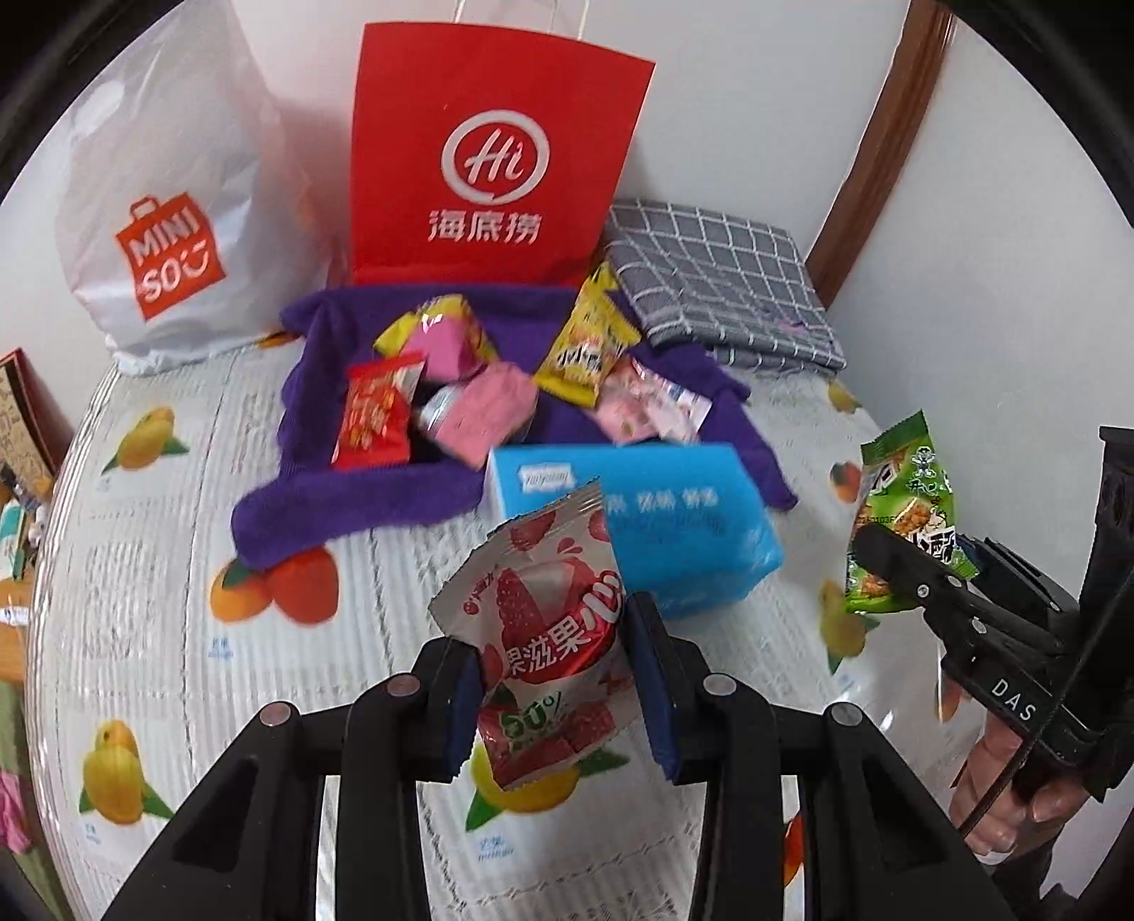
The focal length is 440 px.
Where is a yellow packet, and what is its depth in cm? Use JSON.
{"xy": [596, 334], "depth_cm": 29.3}
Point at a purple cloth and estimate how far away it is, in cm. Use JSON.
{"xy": [312, 503], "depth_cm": 20.4}
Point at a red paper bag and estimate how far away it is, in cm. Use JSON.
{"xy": [490, 145], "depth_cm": 25.3}
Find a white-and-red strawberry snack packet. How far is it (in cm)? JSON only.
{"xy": [537, 596], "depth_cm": 11.3}
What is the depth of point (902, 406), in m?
0.53
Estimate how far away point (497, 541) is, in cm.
11.7
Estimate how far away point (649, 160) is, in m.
0.41
